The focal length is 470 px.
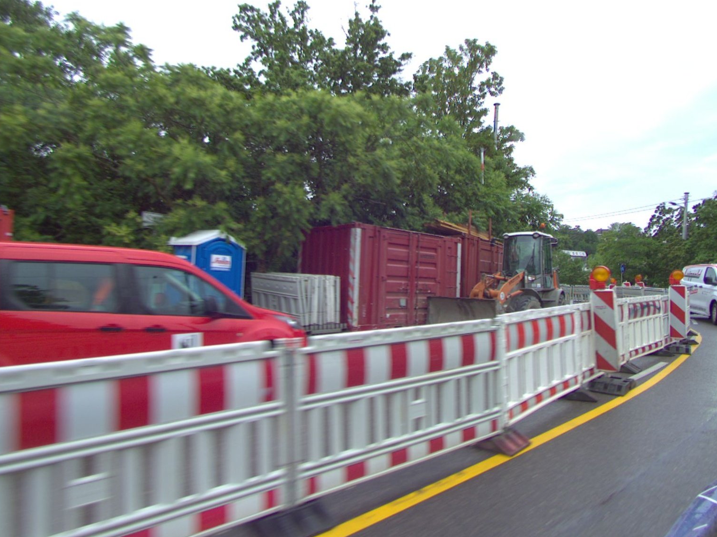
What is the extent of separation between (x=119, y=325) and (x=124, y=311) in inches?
6.3

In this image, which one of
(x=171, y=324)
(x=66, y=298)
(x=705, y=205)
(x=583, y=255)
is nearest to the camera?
(x=66, y=298)

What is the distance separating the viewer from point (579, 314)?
594 cm

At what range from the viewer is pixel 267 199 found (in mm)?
10593

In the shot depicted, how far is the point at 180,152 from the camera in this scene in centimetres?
838

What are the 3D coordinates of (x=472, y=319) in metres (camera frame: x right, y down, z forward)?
(2.74, 1.18, 11.54)

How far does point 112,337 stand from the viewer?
15.2 ft

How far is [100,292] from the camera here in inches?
182

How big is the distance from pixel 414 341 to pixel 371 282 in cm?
162

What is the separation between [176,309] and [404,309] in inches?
283

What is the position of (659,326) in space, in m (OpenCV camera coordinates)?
(5.42, 1.02, 8.78)

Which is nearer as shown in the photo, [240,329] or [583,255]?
[240,329]

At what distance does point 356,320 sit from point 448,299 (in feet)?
8.83

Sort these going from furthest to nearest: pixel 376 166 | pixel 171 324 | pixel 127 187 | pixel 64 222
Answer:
pixel 127 187, pixel 64 222, pixel 376 166, pixel 171 324

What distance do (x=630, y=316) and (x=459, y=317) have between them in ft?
14.8

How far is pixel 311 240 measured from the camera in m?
11.7

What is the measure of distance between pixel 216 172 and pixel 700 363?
909 cm

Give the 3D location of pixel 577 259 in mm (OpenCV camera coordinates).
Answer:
(32972, -1280, 72652)

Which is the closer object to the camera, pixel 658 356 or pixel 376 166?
pixel 658 356

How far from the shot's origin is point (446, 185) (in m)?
16.6

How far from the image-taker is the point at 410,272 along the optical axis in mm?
11626

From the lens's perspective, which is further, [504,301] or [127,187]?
[127,187]

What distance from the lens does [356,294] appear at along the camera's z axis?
10395mm
